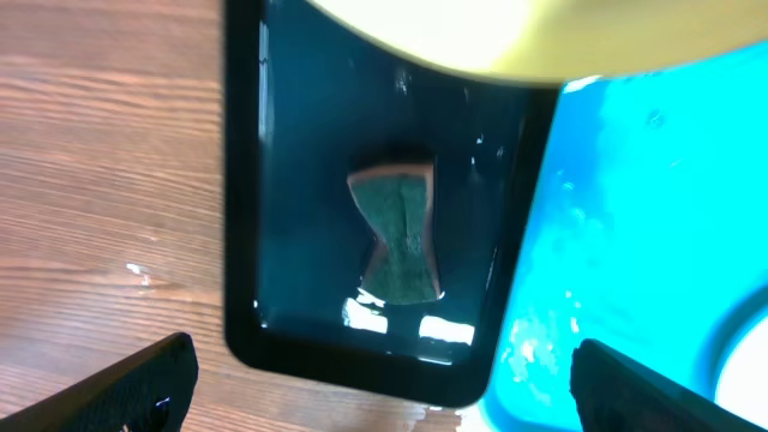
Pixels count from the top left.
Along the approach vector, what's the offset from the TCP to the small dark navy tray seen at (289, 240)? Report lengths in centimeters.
Still 17.9 cm.
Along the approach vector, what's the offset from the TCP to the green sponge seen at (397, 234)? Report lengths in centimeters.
Still 15.0 cm.
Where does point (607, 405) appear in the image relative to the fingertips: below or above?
Point (607, 405) appears below the fingertips in the image.
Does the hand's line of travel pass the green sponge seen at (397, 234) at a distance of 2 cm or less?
no
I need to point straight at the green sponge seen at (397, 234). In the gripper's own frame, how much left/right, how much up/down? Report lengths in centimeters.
Aligning the claw with the green sponge seen at (397, 234) in gripper coordinates takes 0.8 cm to the right and 4.9 cm down.
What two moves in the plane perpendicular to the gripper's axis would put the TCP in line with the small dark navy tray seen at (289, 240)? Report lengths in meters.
The gripper should go 0.070 m to the left and 0.069 m down.
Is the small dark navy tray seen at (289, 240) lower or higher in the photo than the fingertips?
In the photo, the small dark navy tray seen at (289, 240) appears higher than the fingertips.
